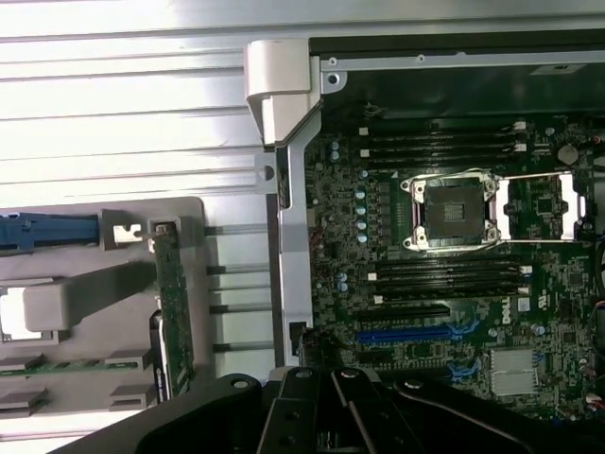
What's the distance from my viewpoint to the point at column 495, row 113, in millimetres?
347 mm.
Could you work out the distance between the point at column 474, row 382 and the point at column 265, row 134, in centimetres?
31.8 cm.
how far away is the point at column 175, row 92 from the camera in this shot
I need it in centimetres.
37.1 cm.
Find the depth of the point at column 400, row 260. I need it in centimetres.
35.9 cm.
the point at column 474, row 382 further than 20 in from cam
No.
